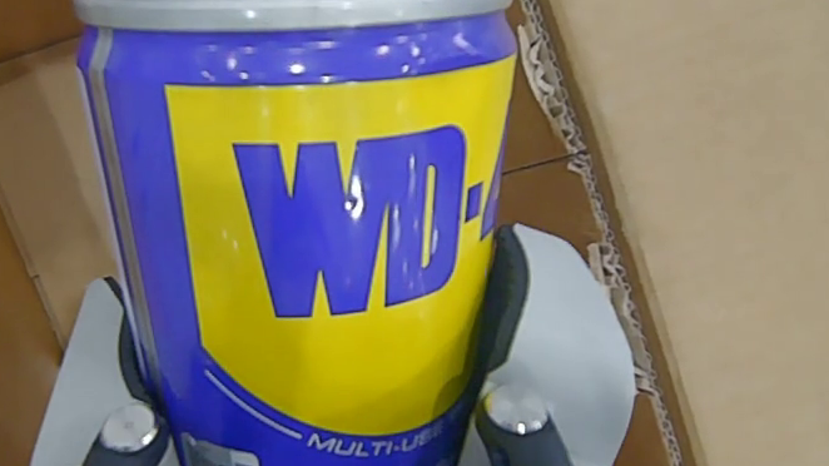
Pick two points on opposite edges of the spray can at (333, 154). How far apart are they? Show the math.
Real span ≈ 5.8 cm
Endpoints: (99, 154), (502, 154)
Apparent span = 502 - 99 = 403 px
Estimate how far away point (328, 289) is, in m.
0.082
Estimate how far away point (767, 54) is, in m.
0.187
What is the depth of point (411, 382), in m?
0.094
